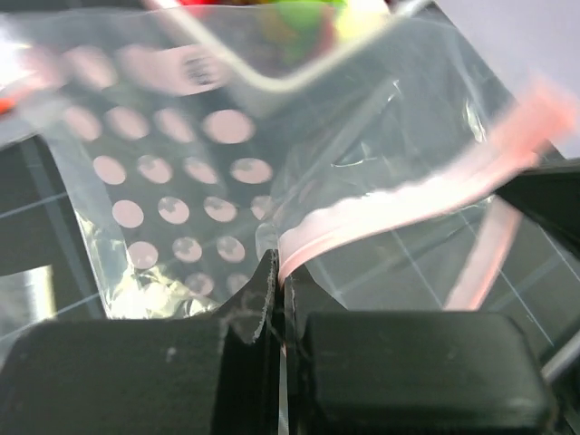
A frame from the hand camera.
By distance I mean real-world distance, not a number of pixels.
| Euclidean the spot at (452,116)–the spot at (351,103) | 16.3 cm |
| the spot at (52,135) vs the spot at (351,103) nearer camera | the spot at (52,135) |
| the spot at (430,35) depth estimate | 58.3 cm |
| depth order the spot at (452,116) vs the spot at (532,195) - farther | the spot at (452,116) |
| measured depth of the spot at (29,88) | 37.4 cm |
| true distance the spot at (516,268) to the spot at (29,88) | 60.1 cm |
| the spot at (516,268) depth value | 44.4 cm |
